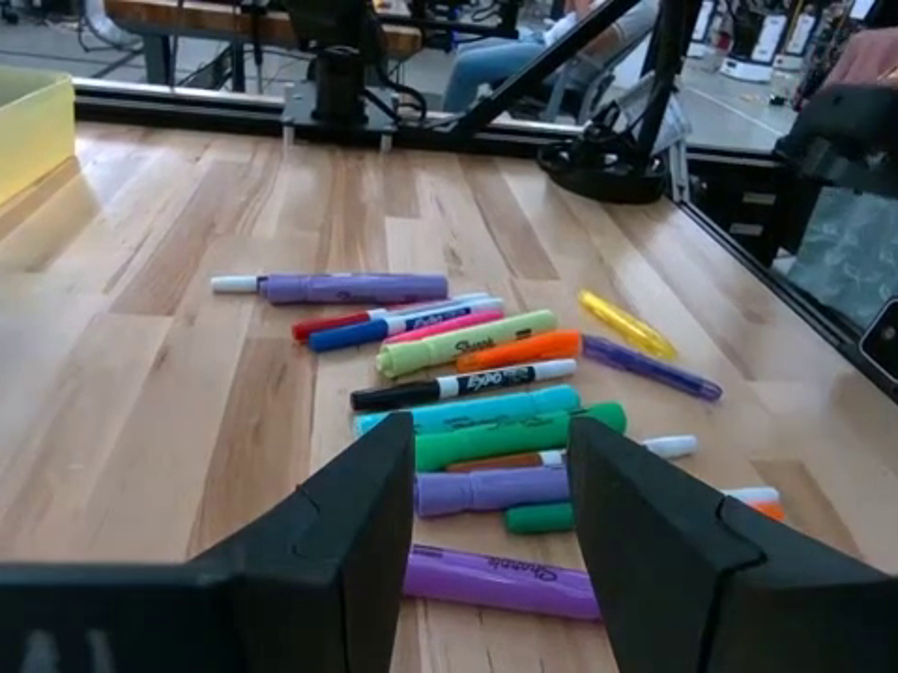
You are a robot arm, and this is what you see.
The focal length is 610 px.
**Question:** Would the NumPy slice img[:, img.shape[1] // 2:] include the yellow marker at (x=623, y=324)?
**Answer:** yes

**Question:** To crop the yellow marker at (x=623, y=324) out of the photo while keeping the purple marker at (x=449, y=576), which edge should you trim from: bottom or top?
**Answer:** top

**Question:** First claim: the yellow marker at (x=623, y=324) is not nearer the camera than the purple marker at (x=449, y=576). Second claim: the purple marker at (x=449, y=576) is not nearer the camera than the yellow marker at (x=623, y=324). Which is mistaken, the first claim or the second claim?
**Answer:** the second claim

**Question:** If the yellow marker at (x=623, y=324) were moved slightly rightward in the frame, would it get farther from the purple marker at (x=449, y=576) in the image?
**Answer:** yes

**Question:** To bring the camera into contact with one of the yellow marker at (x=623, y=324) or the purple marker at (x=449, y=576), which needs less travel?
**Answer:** the purple marker

